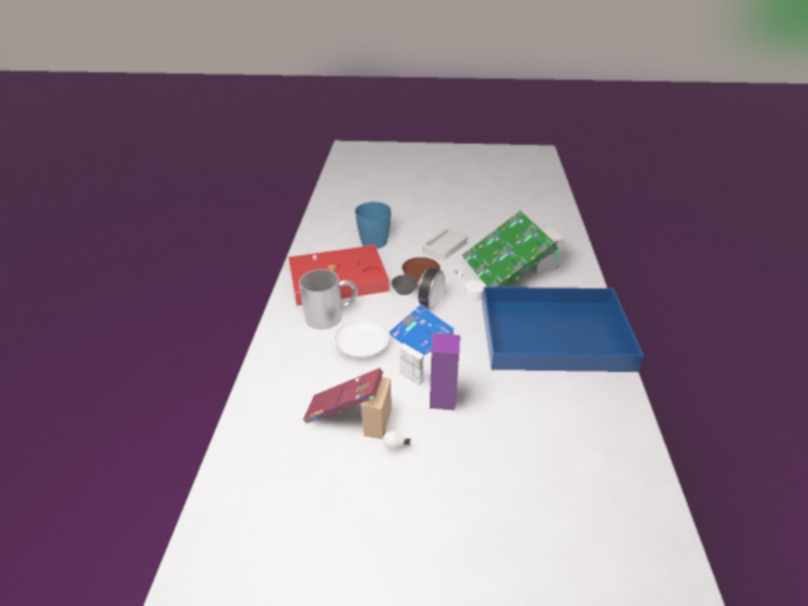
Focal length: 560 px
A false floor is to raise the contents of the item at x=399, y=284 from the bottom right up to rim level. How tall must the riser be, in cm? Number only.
2.0
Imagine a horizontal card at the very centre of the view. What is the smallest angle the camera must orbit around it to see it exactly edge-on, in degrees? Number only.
38
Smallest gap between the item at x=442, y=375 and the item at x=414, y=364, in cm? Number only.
2.1
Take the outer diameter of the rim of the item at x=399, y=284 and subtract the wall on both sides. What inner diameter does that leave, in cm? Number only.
5.5
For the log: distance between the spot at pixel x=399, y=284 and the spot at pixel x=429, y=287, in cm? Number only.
13.4
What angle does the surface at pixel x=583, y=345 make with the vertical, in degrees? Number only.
90
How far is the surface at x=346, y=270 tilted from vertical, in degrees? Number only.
90
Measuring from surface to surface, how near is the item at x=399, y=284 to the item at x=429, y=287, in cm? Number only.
2.6
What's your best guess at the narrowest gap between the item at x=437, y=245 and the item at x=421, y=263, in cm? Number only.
2.4
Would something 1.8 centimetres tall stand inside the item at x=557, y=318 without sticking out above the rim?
yep
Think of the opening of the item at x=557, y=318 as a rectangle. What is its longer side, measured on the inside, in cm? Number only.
27.4
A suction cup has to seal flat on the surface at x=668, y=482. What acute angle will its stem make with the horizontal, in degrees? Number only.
90
